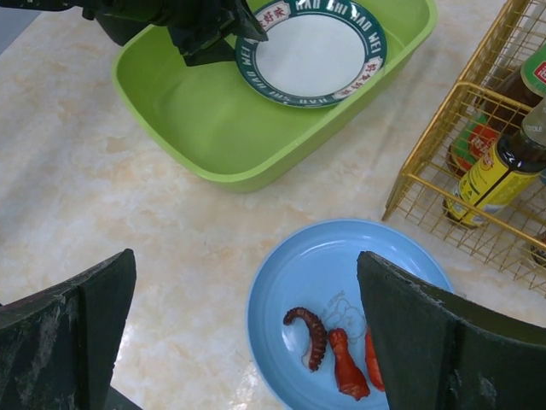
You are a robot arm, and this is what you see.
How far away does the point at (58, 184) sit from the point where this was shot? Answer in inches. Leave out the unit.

19.1

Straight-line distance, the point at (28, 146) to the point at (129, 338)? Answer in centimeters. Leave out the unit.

33.4

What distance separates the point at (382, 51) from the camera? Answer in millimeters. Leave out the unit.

486

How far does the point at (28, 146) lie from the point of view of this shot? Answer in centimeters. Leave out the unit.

52.1

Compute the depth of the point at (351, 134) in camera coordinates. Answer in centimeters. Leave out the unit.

46.6

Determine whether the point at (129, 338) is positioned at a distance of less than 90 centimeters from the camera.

yes

